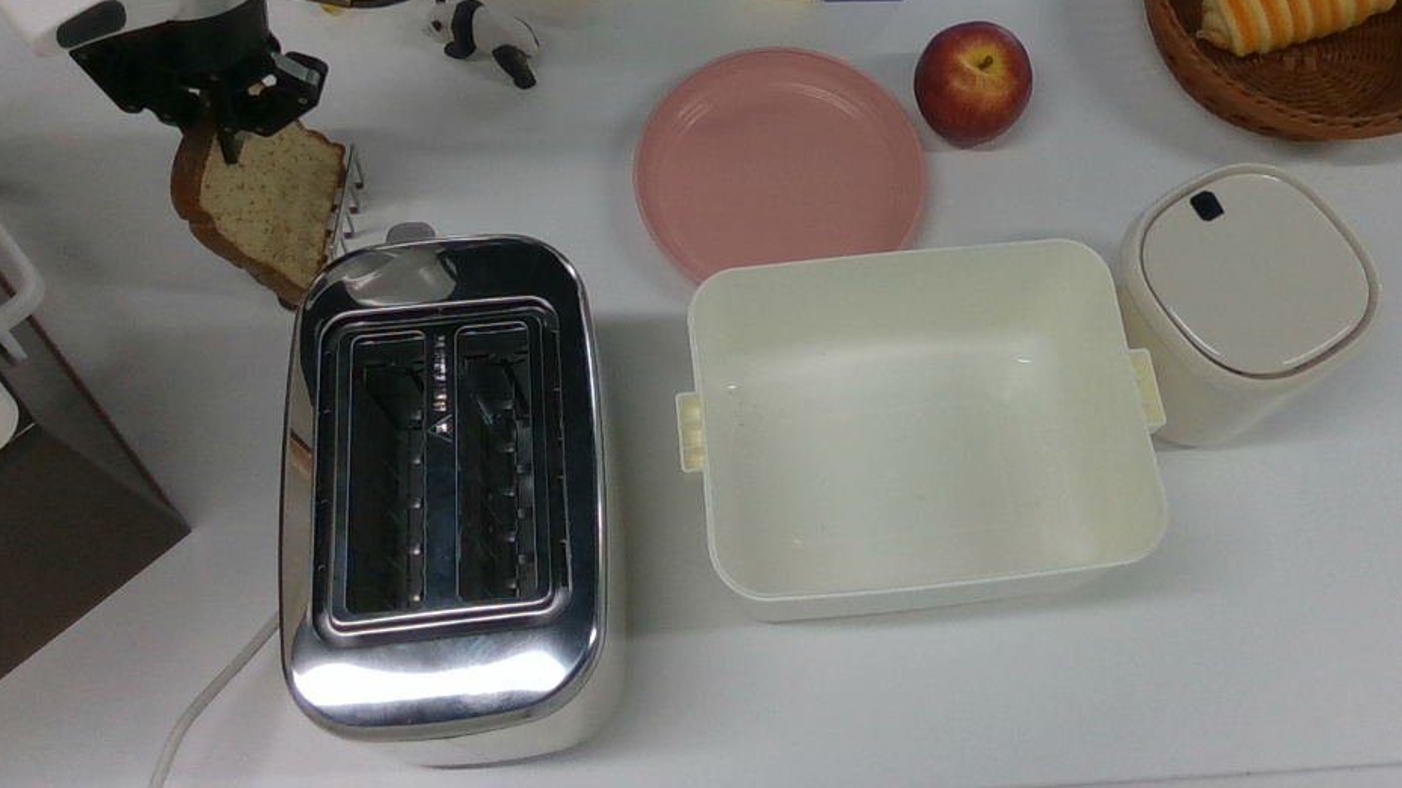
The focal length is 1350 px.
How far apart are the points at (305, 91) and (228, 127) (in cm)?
6.8
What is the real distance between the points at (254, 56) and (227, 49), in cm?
3.4
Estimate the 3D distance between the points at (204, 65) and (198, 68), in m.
0.003
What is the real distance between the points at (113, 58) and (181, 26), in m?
0.104
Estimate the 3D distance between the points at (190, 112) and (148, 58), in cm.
10.7
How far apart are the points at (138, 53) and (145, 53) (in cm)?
0.7
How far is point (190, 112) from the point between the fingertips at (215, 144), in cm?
3.7
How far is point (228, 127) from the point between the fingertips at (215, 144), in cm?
4.9
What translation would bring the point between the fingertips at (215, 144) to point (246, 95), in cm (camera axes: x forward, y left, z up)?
-3.5, -3.3, 2.5
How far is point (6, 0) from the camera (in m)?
0.601
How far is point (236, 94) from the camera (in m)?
0.750
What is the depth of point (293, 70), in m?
0.743
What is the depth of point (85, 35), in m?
0.616
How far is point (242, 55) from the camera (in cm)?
70.1
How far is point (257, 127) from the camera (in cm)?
77.6
